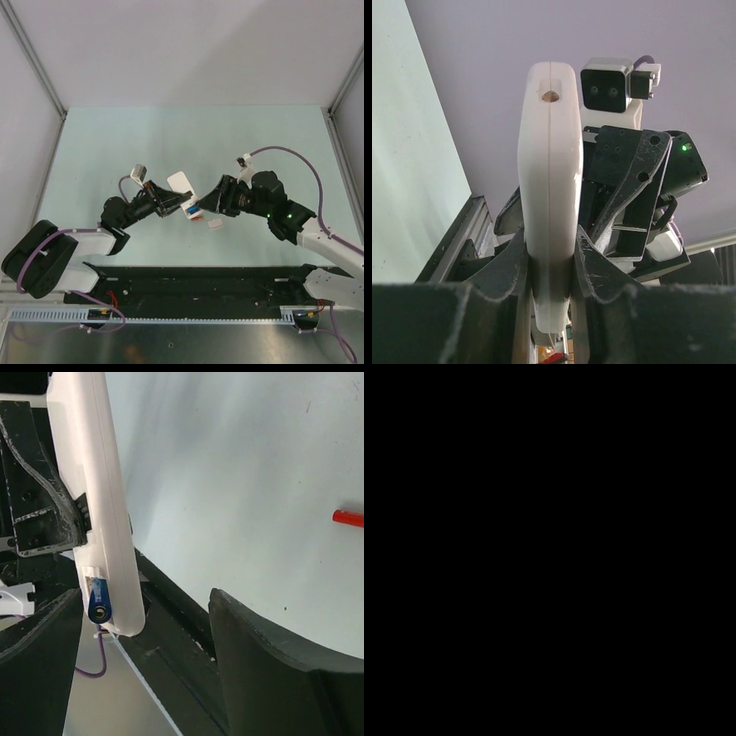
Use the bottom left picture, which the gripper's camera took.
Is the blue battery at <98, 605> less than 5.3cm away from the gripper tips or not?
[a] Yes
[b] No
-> a
